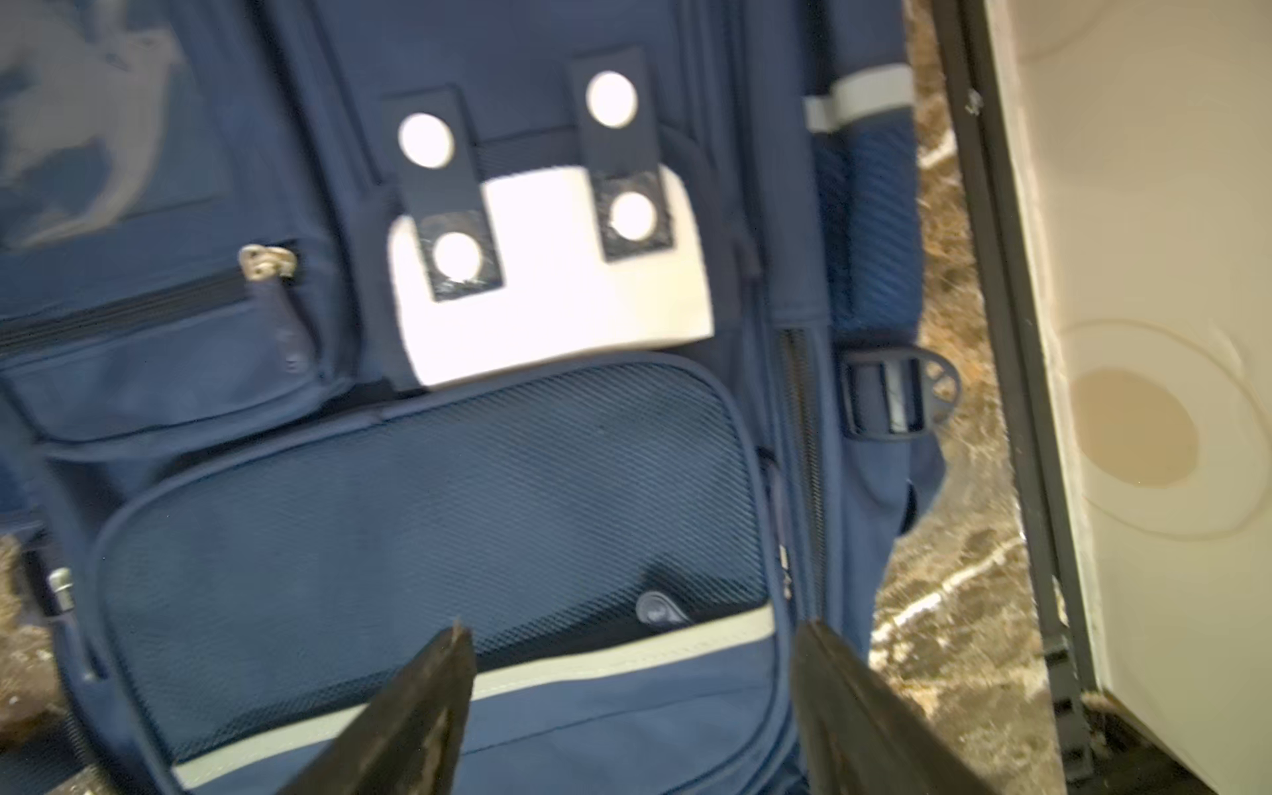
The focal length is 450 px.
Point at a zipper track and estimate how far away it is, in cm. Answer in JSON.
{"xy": [801, 390], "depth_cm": 15.9}
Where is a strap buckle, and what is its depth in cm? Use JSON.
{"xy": [898, 385], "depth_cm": 15.4}
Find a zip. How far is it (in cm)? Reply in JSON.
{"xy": [161, 307], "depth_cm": 14.8}
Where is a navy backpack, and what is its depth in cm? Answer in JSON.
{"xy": [298, 476], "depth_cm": 15.6}
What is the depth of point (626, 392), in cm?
15.4
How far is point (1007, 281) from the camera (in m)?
0.234
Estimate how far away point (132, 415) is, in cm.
15.3
